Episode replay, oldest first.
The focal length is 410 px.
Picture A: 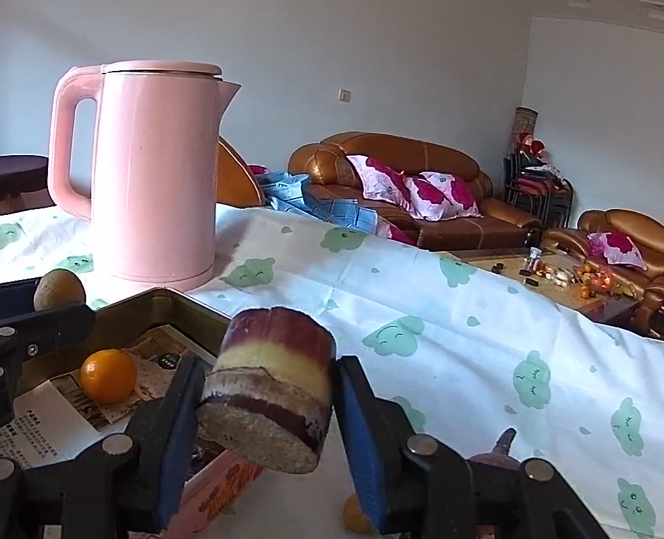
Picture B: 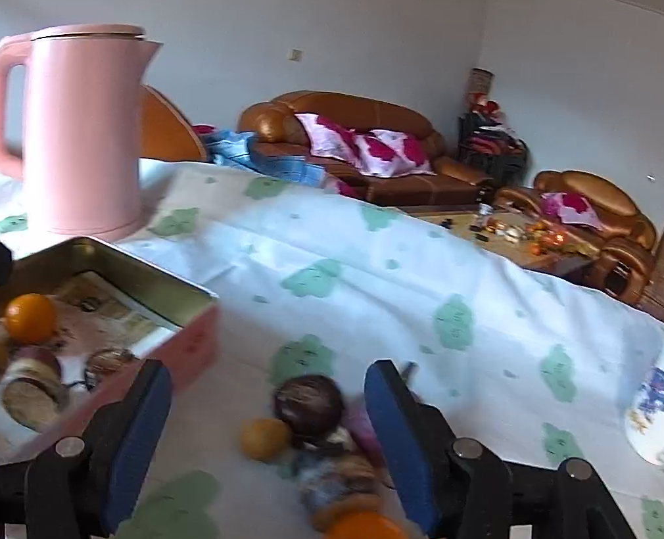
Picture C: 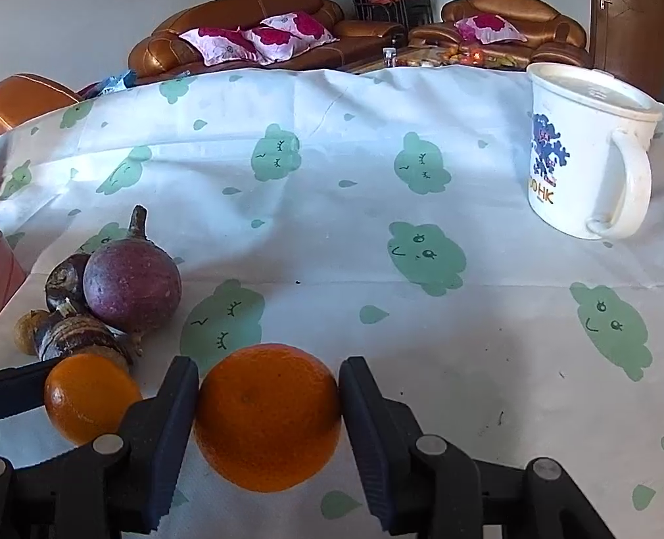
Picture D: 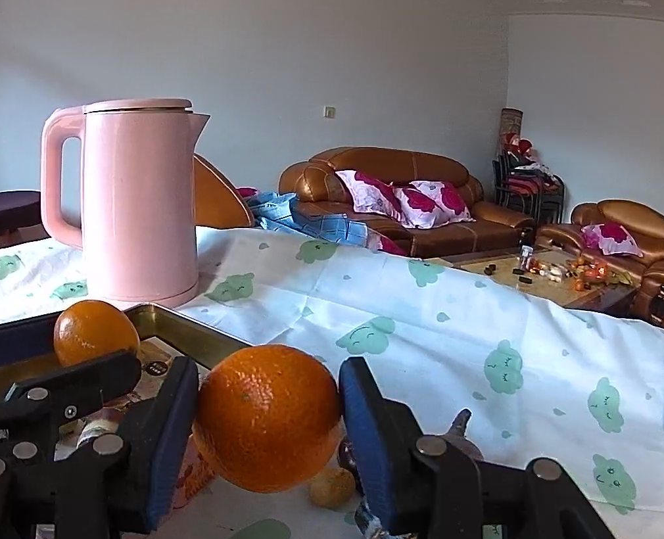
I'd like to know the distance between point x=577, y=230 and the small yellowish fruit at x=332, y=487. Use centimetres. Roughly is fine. 365 cm.
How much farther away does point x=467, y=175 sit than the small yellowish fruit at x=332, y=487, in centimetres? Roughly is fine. 341 cm.
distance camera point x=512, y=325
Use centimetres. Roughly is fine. 39 cm.
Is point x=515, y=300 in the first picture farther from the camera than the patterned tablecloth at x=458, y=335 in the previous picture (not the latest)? Yes.
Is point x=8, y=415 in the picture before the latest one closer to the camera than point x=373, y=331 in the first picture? Yes.
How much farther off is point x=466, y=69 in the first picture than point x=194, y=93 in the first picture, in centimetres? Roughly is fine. 311 cm.
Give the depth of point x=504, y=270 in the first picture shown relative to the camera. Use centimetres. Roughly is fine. 174 cm.
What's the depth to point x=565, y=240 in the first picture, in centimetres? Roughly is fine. 298 cm.
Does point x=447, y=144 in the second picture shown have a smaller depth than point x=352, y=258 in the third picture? No.
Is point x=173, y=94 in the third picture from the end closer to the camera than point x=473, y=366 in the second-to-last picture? No.
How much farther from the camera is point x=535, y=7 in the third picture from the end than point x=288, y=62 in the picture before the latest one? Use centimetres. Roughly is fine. 108 cm.
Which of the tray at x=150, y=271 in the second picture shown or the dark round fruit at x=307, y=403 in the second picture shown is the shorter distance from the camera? The dark round fruit.
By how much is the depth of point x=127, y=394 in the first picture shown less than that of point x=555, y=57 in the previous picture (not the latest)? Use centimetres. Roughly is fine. 216 cm.
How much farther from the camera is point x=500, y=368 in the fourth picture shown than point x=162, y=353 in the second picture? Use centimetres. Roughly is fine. 17 cm.
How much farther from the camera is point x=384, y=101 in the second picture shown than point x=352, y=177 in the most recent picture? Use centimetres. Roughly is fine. 80 cm.
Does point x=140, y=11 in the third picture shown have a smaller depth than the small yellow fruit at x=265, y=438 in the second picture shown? No.
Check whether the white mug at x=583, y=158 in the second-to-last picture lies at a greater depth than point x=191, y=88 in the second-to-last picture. No.
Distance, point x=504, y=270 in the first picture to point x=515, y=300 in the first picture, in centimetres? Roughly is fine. 147 cm.
